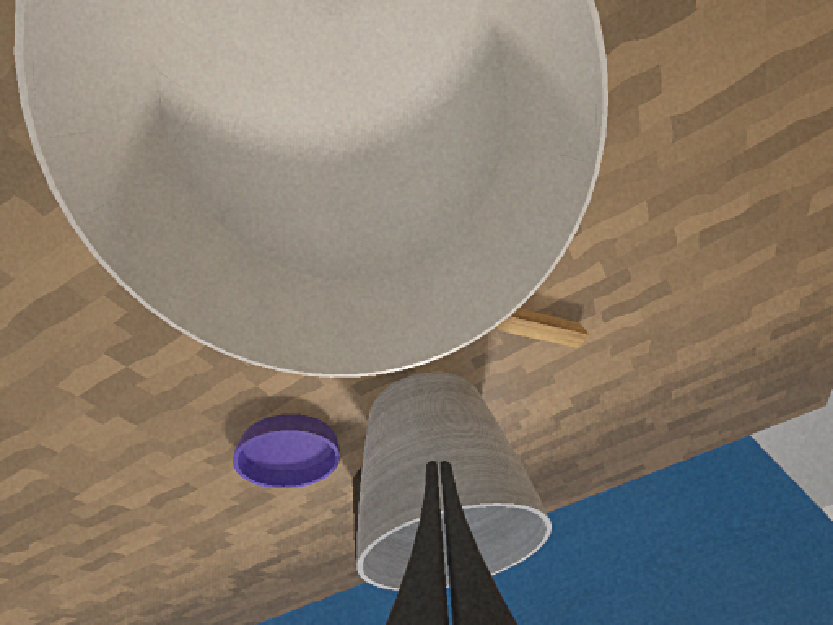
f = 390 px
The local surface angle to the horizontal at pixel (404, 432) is 82 degrees.
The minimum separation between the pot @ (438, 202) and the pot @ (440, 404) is 6.2 centimetres.
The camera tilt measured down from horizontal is 51 degrees.
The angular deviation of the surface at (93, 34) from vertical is 6 degrees.
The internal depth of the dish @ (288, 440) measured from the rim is 1.1 centimetres.
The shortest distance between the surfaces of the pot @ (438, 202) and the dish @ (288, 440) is 10.2 centimetres.
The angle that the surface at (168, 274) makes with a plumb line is 3 degrees.
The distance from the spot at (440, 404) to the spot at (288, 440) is 11.5 centimetres.
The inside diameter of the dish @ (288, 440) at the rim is 6.4 centimetres.
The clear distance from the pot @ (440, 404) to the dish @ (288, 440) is 2.1 centimetres.
